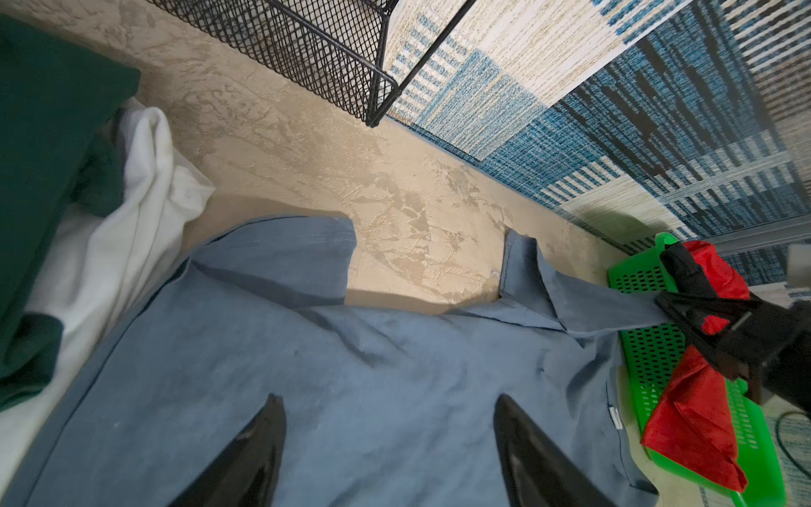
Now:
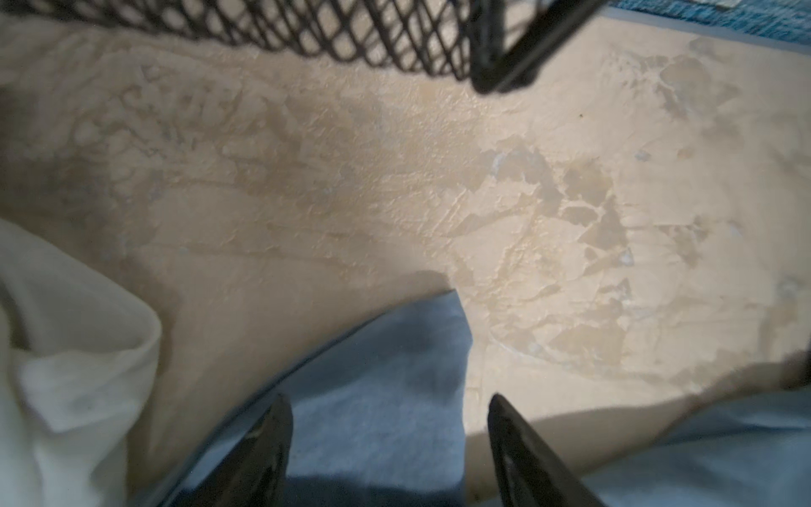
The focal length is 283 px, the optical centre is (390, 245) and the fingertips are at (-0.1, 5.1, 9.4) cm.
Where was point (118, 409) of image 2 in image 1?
[195, 207]
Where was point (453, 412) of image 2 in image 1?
[343, 268]
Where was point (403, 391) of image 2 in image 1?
[321, 253]
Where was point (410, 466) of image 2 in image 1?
[319, 286]
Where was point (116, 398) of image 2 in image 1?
[197, 201]
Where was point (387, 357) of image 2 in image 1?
[316, 237]
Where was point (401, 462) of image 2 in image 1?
[315, 284]
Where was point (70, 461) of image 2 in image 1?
[176, 214]
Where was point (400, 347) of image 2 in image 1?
[323, 235]
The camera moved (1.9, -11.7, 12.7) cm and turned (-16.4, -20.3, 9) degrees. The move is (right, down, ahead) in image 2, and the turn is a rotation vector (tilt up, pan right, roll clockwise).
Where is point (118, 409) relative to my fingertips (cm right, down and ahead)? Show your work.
In image 1: (195, 207)
Lens distortion: small
Corrected for the turn = (195, 207) rotated by (16.4, 20.3, -9) degrees = (302, 154)
Shift in y = 154 - 409 = -255 px
Pixels from centre = 154 - 245 = -91 px
Depth = (focal length × move down - pixels from centre × move ahead) / shift = (283 × (-11.7) - (-91) × 12.7) / (-255) = (-3311.1 - (-1155.7)) / (-255) = -2155.4 / (-255) = 8.5 cm
Right of the camera ≈ -8.2 cm
Down from the camera ≈ 4.6 cm
From the fingertips = (right, down, depth) - fingertips = (-8.2, 4.6, 8.5) - (-0.1, 5.1, 9.4) = (-8.1, -0.5, -0.9) cm
Between the fingers? no
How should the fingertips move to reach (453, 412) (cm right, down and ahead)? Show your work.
In image 1: (343, 268)
Lens distortion: small
Corrected for the turn = (343, 268) rotated by (16.4, 20.3, -9) degrees = (442, 185)
Shift in y = 185 - 412 = -227 px
Pixels from centre = 185 - 245 = -60 px
Depth = (focal length × move down - pixels from centre × move ahead) / shift = (283 × (-11.7) - (-60) × 12.7) / (-227) = (-3311.1 - (-762)) / (-227) = -2549.1 / (-227) = 11.2 cm
Right of the camera ≈ 2.5 cm
Down from the camera ≈ 6.2 cm
From the fingertips = (right, down, depth) - fingertips = (2.5, 6.2, 11.2) - (-0.1, 5.1, 9.4) = (2.6, 1.1, 1.8) cm
Between the fingers? maybe
